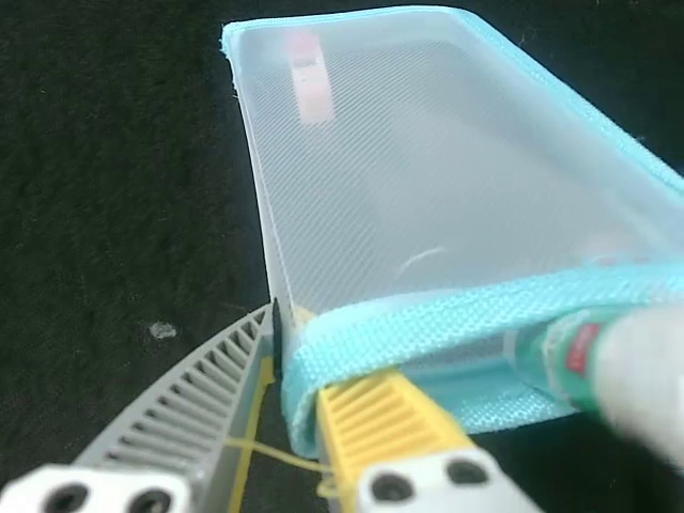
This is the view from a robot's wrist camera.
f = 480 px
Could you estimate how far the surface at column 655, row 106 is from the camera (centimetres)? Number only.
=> 27.8
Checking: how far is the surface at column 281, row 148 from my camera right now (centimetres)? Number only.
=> 26.3
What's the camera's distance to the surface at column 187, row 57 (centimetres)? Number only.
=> 31.9
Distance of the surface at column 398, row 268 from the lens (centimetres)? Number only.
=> 22.4
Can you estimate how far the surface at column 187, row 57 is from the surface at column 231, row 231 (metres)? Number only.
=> 0.129
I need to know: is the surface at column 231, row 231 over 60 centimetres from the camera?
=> No
